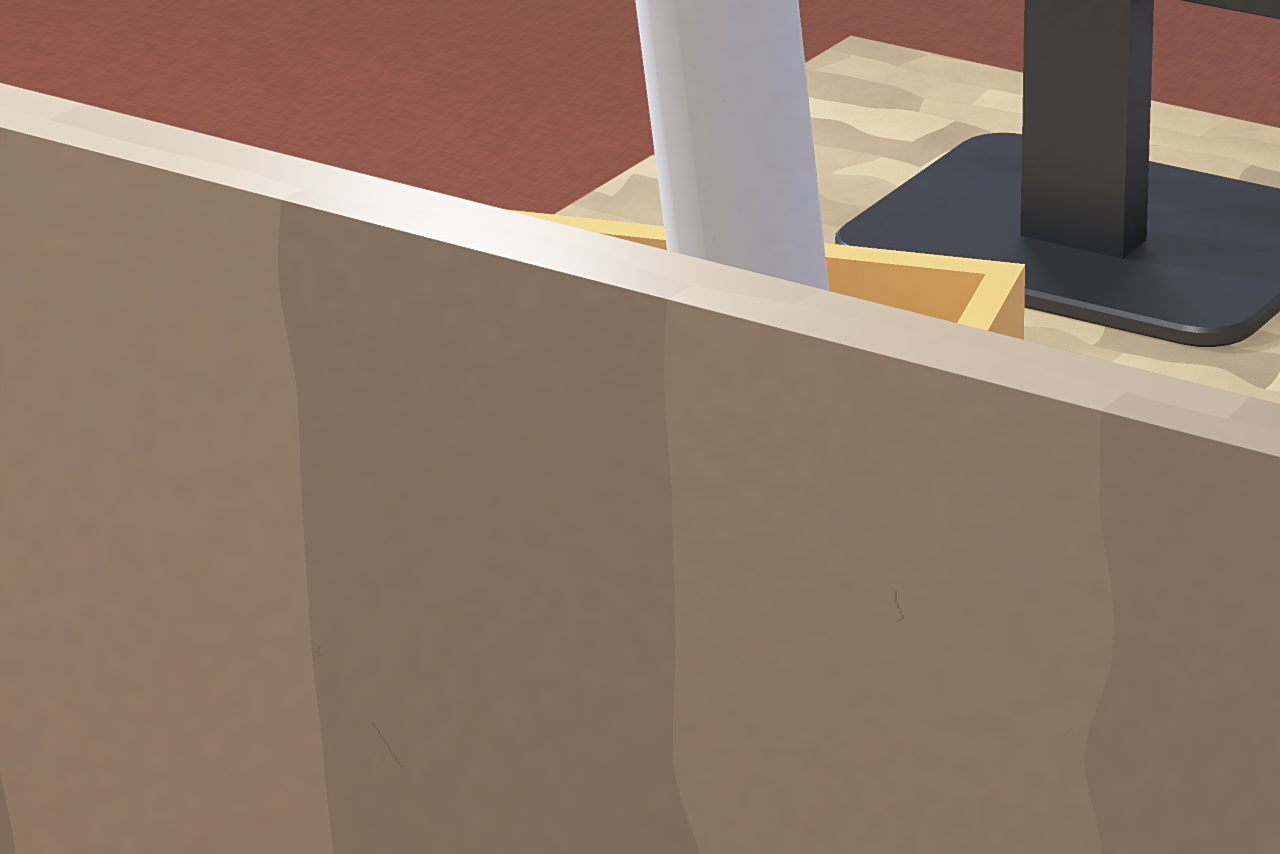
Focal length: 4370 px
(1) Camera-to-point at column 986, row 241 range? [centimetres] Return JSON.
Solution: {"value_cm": 210}
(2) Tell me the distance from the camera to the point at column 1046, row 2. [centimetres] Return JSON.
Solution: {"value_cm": 205}
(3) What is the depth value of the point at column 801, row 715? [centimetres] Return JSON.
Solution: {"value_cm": 90}
